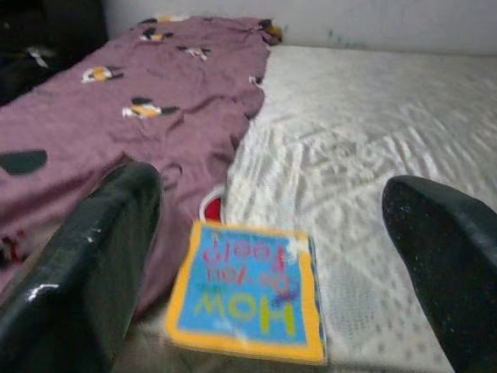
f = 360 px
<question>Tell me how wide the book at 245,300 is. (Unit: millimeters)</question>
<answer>164</answer>
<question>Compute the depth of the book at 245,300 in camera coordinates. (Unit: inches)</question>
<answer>15.5</answer>
